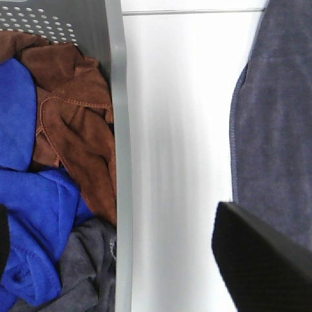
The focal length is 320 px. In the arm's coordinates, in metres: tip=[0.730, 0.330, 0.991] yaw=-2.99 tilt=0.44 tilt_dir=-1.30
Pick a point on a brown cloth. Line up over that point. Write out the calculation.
Brown cloth: pixel (73, 109)
Where the gripper would land: (117, 187)
Error right in the picture ≈ -0.043 m
Error up in the picture ≈ 0.074 m
Picture right, in the arm's axes = (cos(yaw), sin(yaw)) = (cos(-2.99), sin(-2.99)) = (-0.989, -0.151)
Picture up, in the arm's axes = (-sin(yaw), cos(yaw)) = (0.151, -0.989)
Move = error right × picture right + error up × picture up = -0.043 × (-0.989, -0.151) + 0.074 × (0.151, -0.989) = (0.054, -0.067) m
New position = tip + move = (0.730, 0.330) + (0.054, -0.067) = (0.784, 0.263) m
Length of the move = √(0.054² + (-0.067)²) = 0.086 m
Lined up before moving (within 0.02 m)? 0.086 ≥ 0.02, so no
